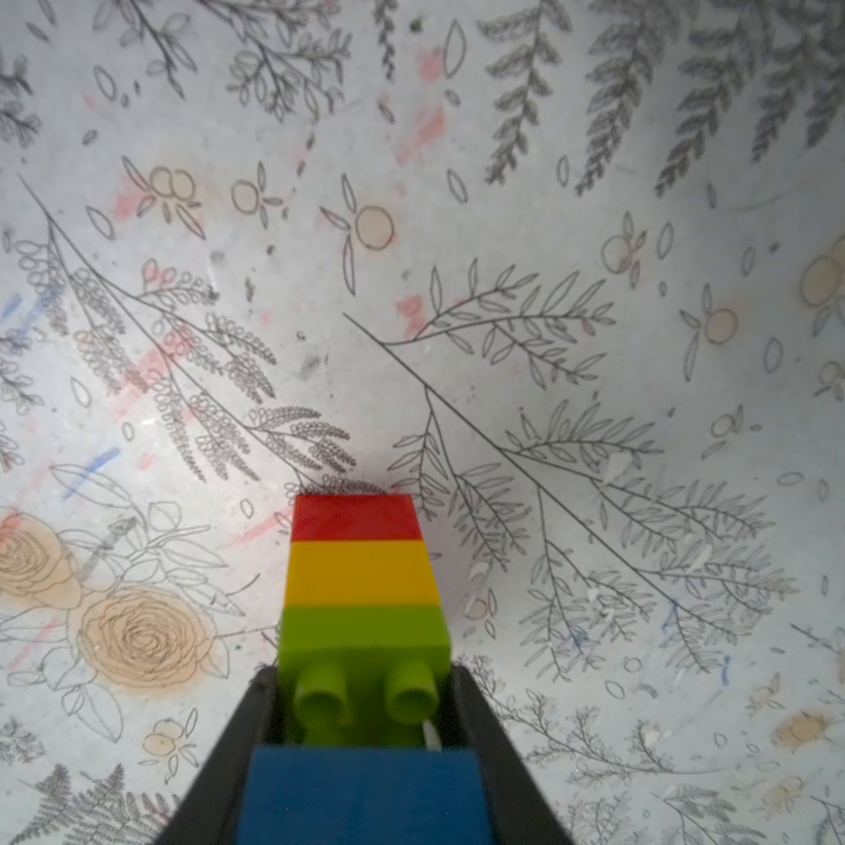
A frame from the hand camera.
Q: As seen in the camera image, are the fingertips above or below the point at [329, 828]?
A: above
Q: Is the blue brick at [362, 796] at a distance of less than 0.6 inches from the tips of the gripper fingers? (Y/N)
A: N
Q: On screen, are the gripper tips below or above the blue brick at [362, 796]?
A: above
